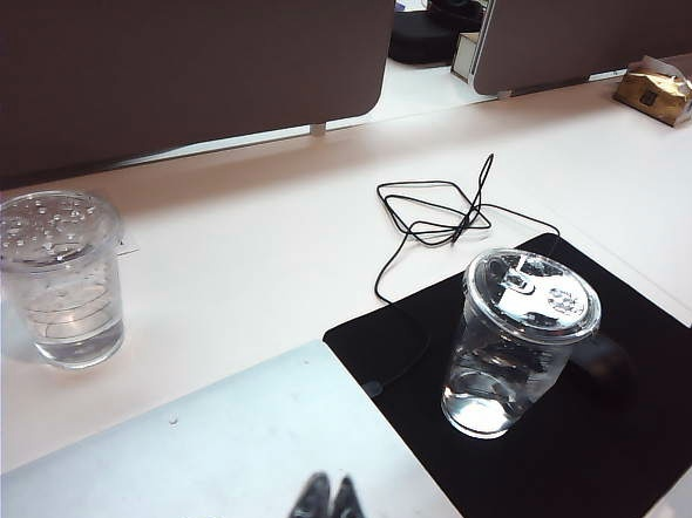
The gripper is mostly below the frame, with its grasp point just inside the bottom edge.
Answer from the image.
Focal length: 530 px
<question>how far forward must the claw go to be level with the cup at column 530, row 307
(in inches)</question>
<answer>9.4 in.</answer>
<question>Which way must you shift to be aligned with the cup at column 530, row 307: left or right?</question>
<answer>Right.</answer>
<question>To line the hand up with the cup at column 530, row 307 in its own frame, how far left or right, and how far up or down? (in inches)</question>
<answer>4.1 in to the right and 4.2 in down.</answer>
